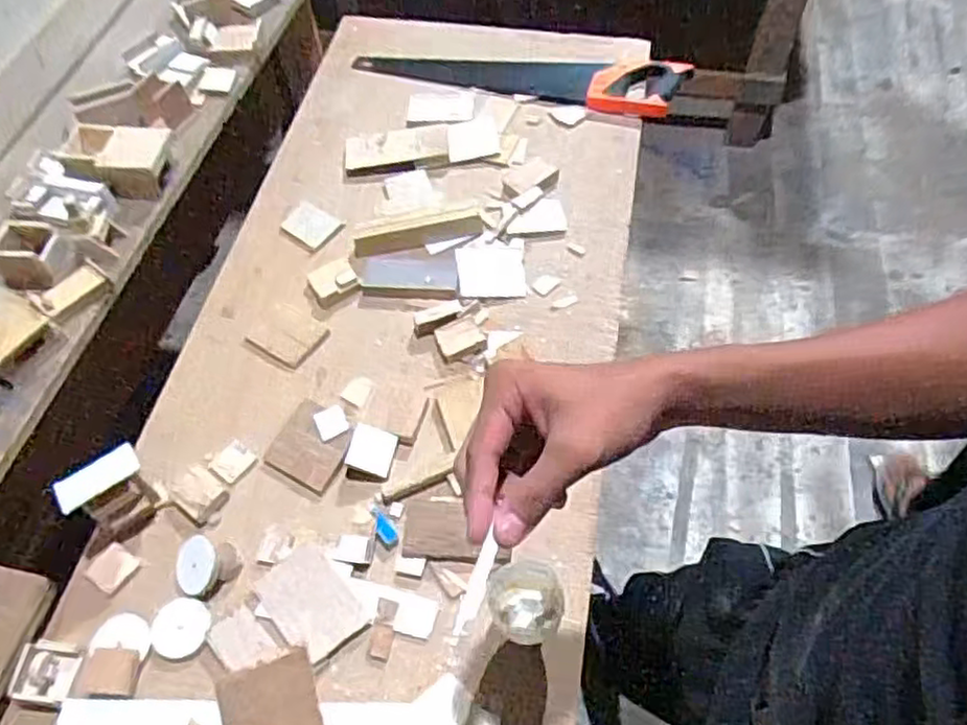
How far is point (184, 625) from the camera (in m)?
0.70
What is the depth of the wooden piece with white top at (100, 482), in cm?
72.6
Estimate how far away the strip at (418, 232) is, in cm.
93.1
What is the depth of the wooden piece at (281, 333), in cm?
88.2
